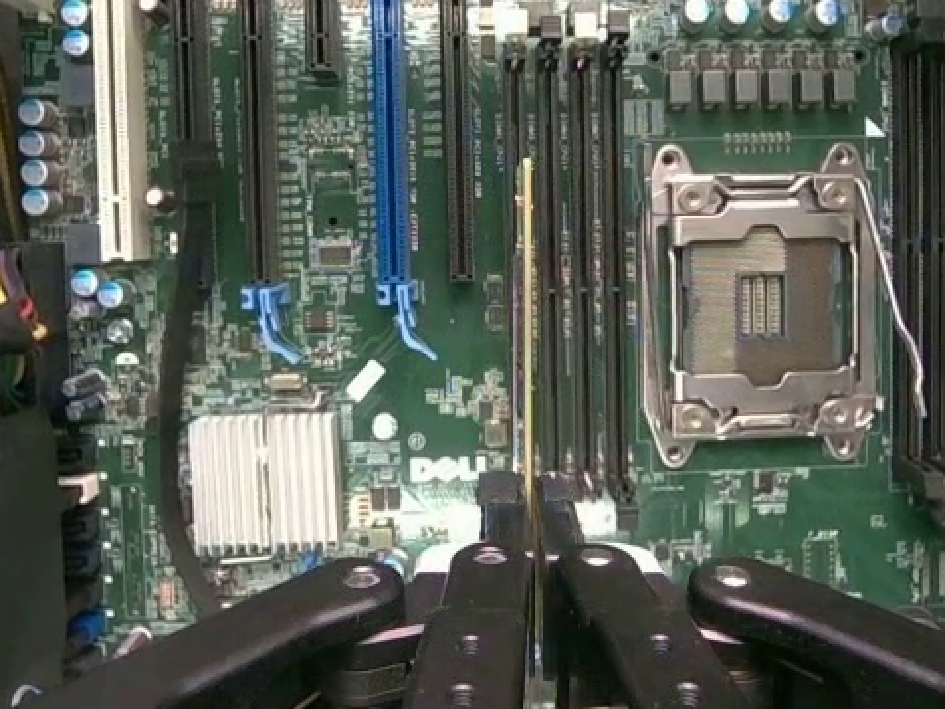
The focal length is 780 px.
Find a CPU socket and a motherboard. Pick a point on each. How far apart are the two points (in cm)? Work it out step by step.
CPU socket: pixel (757, 260), depth ≈ 24.7 cm
Motherboard: pixel (599, 169), depth ≈ 24.6 cm
Gap in the image plane ≈ 5.8 cm
Depth gap = 24.7 - 24.6 = 0.1 cm
Distance = sqrt(gap in the image plane^2 + depth gap^2) = sqrt(5.8^2 + 0.1^2) = 5.8 cm
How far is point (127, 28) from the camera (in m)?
0.230
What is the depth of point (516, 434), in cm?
24.9
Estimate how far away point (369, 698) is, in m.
0.094
